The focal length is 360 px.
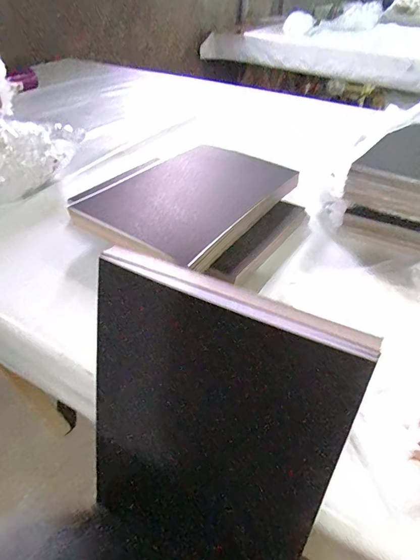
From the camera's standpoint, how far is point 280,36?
227.3cm

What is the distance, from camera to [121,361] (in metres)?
0.381

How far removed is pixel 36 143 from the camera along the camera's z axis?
696 millimetres

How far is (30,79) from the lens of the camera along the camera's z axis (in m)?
1.162

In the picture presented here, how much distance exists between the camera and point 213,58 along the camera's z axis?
2395 millimetres

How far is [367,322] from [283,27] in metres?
2.399

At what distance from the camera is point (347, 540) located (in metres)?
0.330

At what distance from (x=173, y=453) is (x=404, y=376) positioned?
292mm

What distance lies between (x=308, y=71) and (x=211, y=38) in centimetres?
66.3

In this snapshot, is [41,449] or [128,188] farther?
[41,449]

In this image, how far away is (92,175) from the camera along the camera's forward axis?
32.30 inches

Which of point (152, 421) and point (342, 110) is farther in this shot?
point (342, 110)

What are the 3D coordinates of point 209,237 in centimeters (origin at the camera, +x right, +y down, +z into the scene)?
(-0.1, -6.4, 53.8)

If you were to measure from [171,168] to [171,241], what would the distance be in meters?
0.224

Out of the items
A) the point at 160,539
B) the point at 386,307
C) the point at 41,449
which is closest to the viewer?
the point at 160,539

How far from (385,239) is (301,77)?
2.211 m

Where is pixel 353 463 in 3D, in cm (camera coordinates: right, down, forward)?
(14.3, 18.3, 35.5)

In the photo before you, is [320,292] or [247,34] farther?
[247,34]

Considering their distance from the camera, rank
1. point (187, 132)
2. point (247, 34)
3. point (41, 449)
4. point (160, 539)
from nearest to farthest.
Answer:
1. point (160, 539)
2. point (187, 132)
3. point (41, 449)
4. point (247, 34)

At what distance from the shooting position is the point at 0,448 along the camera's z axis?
1133mm

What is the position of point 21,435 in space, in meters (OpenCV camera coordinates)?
(-0.603, 0.496, 1.141)

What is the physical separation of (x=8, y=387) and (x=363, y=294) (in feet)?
3.700

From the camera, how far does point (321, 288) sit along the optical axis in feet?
1.847
